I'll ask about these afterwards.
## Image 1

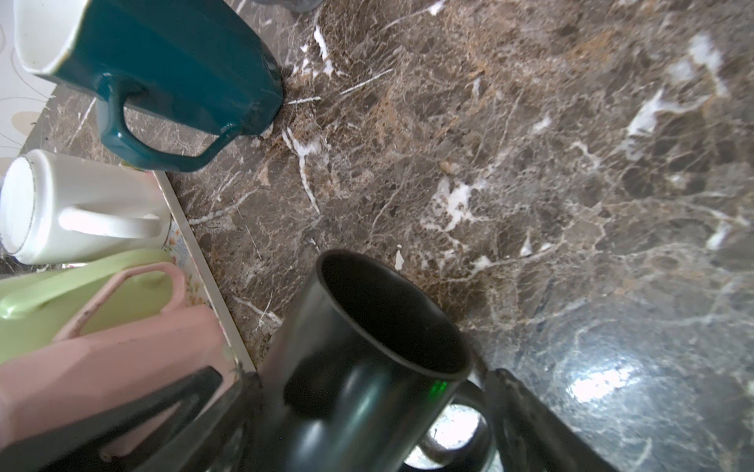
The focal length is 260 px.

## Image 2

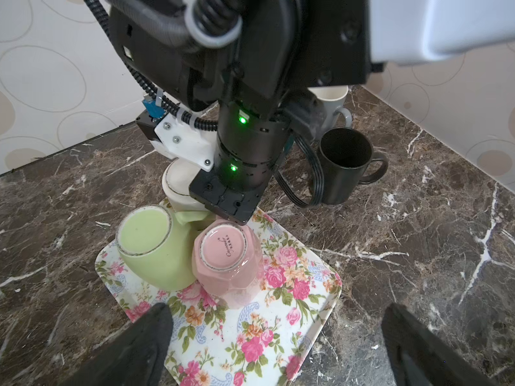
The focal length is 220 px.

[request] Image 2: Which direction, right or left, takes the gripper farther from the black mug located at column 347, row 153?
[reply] left
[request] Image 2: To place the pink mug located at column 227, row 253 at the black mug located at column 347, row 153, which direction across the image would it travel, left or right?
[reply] right
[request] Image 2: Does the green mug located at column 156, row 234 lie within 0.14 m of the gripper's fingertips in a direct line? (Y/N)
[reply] N
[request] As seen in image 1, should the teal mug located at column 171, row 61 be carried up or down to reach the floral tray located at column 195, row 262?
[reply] down
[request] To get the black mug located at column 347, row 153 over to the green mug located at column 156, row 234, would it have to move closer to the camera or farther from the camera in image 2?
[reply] closer
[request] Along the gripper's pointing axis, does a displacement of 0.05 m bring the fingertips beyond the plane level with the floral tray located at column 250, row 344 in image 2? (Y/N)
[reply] N
